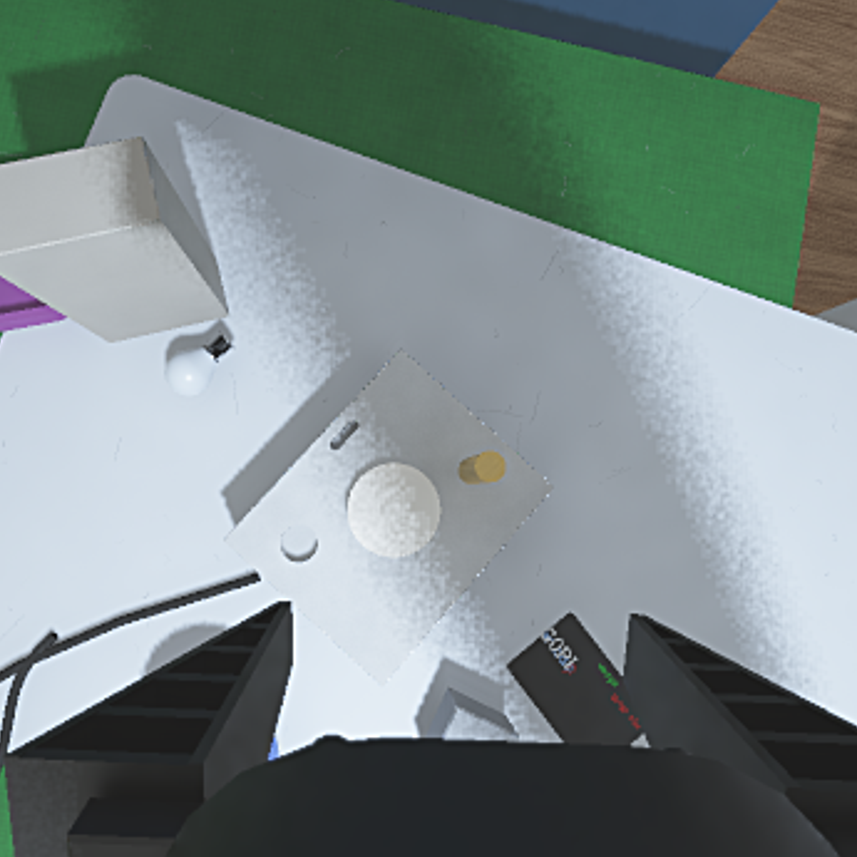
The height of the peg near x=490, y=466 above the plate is 57 millimeters.
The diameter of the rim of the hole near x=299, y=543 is 21 millimeters.
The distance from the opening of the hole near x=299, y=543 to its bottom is 6 millimeters.
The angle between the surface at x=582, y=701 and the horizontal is 0°.
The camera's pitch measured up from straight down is 8°.
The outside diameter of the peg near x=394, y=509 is 52 millimeters.
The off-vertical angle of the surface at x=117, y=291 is 0°.
